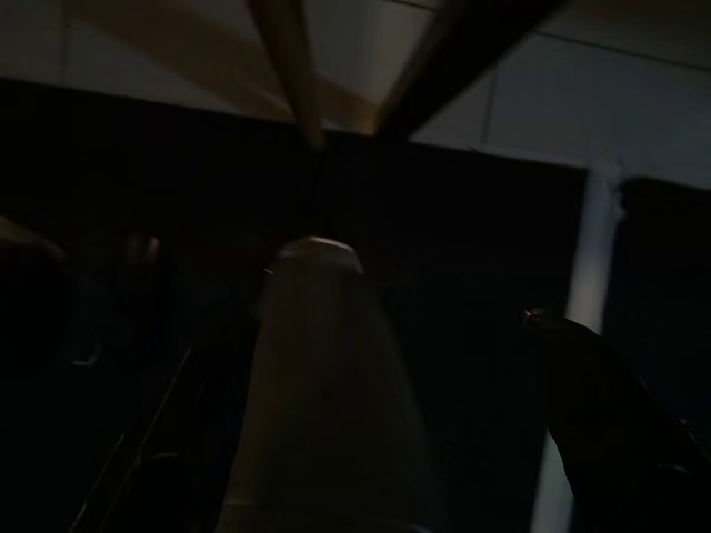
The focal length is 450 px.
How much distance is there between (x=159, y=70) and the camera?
60.8 centimetres

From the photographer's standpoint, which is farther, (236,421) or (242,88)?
(242,88)

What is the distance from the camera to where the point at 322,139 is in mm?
618

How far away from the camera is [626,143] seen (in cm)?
69.3

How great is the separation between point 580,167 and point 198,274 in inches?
23.24

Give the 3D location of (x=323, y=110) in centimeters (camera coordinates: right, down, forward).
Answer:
(-4.3, -21.1, 62.9)

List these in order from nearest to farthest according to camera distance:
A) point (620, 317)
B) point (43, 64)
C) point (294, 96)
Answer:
point (294, 96) → point (43, 64) → point (620, 317)

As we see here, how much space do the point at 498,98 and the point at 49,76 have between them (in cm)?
62.2

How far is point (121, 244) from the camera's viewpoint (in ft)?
2.015

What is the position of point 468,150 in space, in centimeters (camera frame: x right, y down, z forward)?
(16.8, -16.3, 66.2)

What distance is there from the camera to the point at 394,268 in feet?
2.153

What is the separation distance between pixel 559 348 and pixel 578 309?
0.688 meters

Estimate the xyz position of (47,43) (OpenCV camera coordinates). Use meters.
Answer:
(-0.406, -0.288, 0.594)

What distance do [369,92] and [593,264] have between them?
0.434 metres

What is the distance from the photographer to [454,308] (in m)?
0.674

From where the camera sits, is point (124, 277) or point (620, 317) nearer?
point (124, 277)

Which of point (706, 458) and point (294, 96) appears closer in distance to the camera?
point (706, 458)

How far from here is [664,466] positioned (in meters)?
0.067

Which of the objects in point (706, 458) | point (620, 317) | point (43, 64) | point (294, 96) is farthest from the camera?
point (620, 317)

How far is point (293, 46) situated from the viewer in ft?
1.230

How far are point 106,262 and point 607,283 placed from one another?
744mm

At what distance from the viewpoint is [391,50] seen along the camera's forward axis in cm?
63.8

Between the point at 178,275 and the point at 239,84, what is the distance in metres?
0.277
